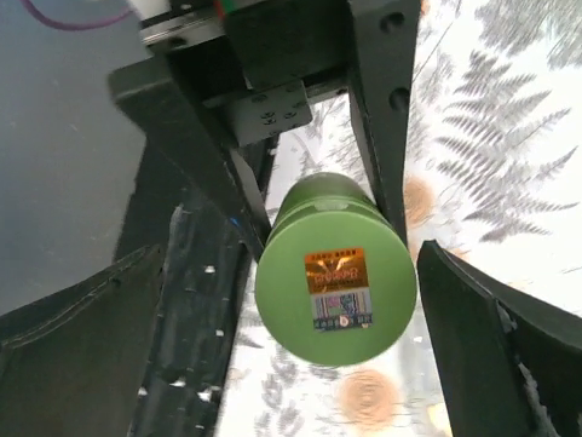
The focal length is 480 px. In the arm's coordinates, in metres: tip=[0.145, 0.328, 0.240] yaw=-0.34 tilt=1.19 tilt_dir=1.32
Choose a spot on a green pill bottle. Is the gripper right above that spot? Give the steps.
Green pill bottle: pixel (336, 275)
Spot straight below the gripper: (291, 256)
Gap right in the image ≈ 0.014 m
Gap up in the image ≈ -0.006 m
Image right, in the arm's axes = (cos(yaw), sin(yaw)) = (cos(-0.34), sin(-0.34)) = (0.943, -0.333)
Image up, in the arm's axes = (-sin(yaw), cos(yaw)) = (0.333, 0.943)
Move = gap right × image right + gap up × image up = 0.014 × (0.943, -0.333) + (-0.006) × (0.333, 0.943) = (0.011, -0.010) m
Goal = tip + move = (0.145, 0.328) + (0.011, -0.010) = (0.156, 0.318) m
Length of the move = √(0.011² + (-0.010)²) = 0.015 m
Lined up (within 0.02 m)? 0.015 < 0.02, so yes
